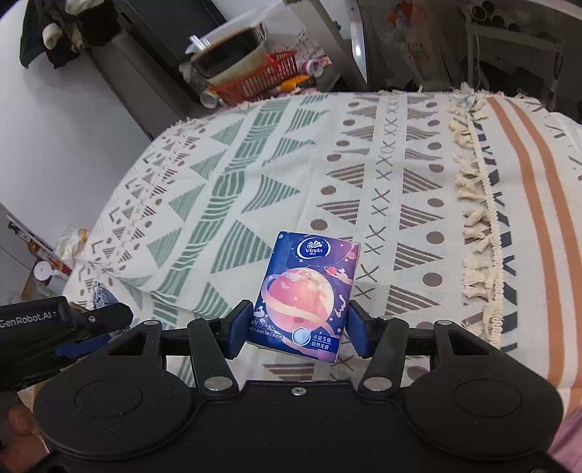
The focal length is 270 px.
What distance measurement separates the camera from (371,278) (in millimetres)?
235

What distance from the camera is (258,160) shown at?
38.4 centimetres

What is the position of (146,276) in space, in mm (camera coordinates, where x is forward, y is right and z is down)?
(342, -217, 52)

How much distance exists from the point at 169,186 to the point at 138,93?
3.874 feet

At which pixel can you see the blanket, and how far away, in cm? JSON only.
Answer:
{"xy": [400, 153], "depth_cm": 29.9}

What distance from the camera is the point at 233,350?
9.7 cm

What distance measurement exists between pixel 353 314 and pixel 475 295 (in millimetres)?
141

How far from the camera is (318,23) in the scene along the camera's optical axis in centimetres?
36.6

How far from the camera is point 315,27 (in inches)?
14.82

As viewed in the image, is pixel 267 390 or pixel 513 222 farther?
pixel 513 222

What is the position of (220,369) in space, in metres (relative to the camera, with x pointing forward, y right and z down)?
(0.062, -0.020, 0.033)

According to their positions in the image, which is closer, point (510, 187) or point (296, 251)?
point (296, 251)

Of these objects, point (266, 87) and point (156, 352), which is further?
point (266, 87)

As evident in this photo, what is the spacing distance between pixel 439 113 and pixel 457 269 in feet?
0.76

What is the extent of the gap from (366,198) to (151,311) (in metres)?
0.29

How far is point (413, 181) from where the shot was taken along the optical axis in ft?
0.90

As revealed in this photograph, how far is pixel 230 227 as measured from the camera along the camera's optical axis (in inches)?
12.42

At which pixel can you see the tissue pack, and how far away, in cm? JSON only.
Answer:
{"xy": [307, 295], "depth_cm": 12.5}

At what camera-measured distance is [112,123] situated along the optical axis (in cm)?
118.8
